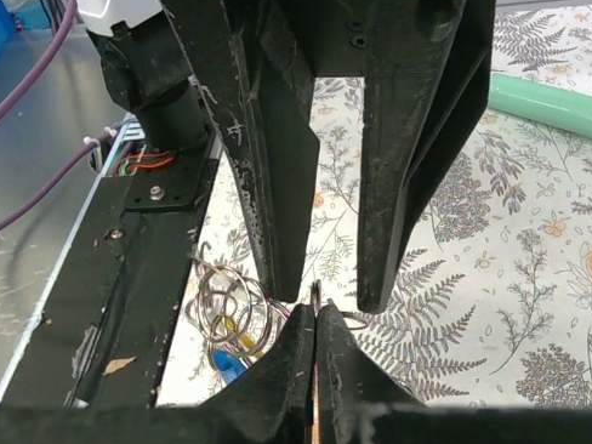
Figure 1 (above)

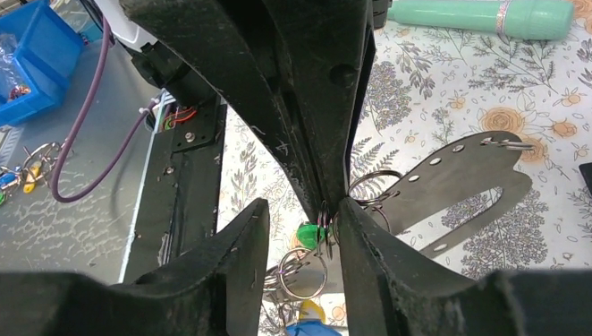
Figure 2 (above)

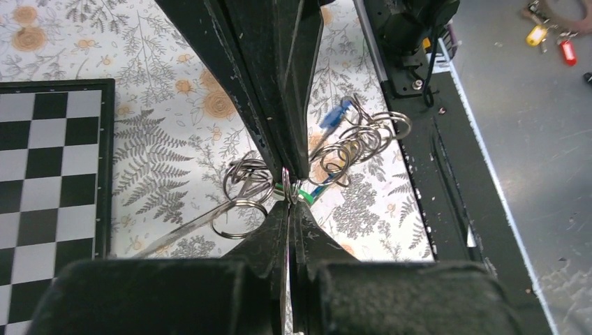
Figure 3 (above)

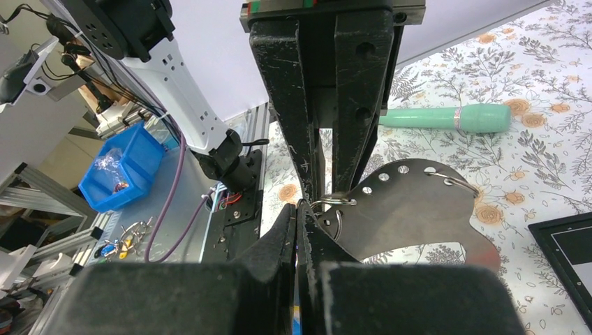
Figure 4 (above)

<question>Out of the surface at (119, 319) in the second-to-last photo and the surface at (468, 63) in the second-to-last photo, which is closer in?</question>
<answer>The surface at (119, 319) in the second-to-last photo</answer>
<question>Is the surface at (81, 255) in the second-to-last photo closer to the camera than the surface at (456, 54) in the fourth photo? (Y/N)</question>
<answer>Y</answer>
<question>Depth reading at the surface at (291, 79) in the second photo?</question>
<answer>4.4 inches</answer>
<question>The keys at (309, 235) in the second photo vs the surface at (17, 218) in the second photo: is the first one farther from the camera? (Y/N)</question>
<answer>N</answer>
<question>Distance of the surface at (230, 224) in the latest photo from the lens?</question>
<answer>23.2 inches</answer>
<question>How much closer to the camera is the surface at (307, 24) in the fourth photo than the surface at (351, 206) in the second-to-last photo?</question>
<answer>10.2 inches</answer>
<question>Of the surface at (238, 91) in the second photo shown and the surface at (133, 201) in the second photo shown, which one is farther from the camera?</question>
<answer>The surface at (133, 201) in the second photo shown</answer>
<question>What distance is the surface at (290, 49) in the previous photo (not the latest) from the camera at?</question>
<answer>4.2 inches</answer>
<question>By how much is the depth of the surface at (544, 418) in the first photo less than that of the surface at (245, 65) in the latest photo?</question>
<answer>29.8 inches</answer>
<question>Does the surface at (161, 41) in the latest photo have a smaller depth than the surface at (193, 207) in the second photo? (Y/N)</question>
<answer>Y</answer>
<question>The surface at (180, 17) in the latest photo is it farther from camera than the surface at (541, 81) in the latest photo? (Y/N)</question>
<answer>Y</answer>
